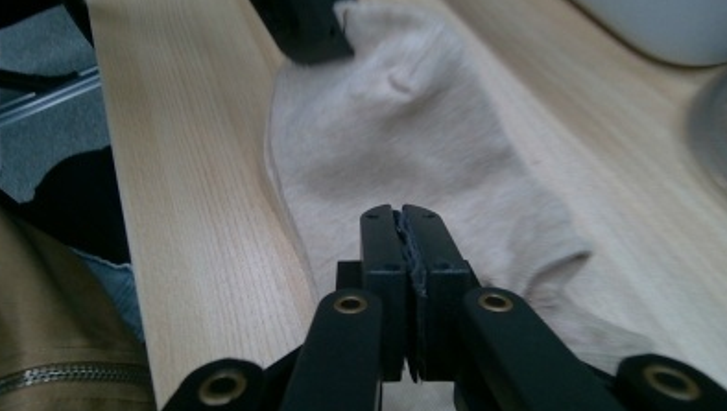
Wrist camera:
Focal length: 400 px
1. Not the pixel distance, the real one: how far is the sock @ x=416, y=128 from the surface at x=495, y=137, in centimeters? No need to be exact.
3cm
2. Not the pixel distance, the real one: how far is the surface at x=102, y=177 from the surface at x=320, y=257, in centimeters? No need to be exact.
23cm
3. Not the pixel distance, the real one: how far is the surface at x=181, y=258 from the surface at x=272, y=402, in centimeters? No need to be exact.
12cm
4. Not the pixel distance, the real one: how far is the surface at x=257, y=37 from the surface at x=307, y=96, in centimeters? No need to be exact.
9cm
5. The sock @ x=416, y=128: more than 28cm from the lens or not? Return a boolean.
false
